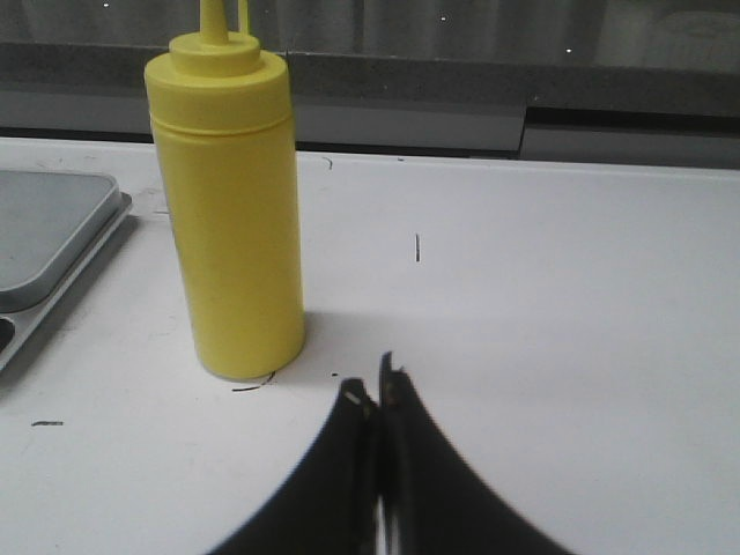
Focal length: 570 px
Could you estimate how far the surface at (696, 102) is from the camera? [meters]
Somewhere near 0.512 m.

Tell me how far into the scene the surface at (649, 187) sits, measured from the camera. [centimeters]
52.1 cm, roughly.

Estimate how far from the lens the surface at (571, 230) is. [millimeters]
Looks like 457 mm.

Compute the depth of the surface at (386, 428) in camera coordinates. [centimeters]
Depth: 9.1 cm.

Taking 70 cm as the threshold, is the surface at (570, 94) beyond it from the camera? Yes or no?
No.

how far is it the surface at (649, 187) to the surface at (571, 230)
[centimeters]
approx 12.0 cm

